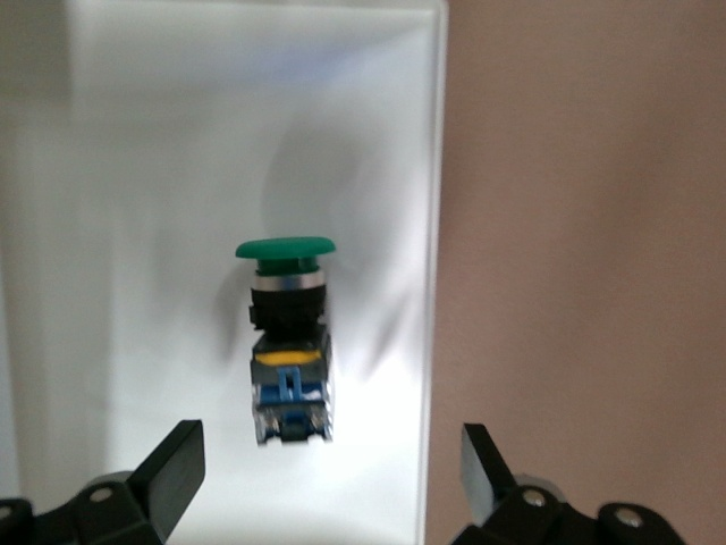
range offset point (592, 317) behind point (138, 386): 74 mm
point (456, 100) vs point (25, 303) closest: point (25, 303)
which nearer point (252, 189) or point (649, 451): point (252, 189)
